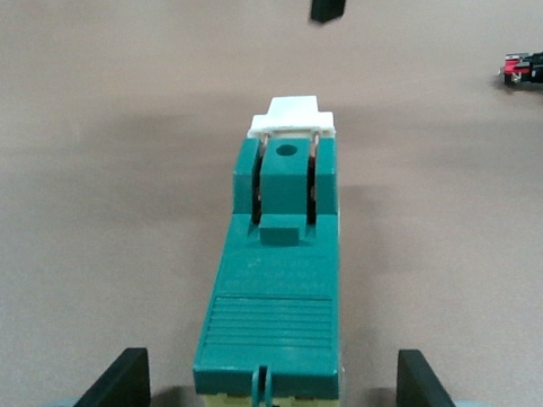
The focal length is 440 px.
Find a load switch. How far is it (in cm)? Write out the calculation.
Location: (275, 295)
Edges: (221, 258), (339, 258)
Span in the image = 339 - 221 = 118 px
Real span ≈ 4.2 cm
Distance from the camera = focal length · real span / span in the image = 440 · 4.2 / 118 = 15.7 cm
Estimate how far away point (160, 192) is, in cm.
24.3
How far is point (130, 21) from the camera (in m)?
0.494
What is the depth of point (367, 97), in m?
0.322
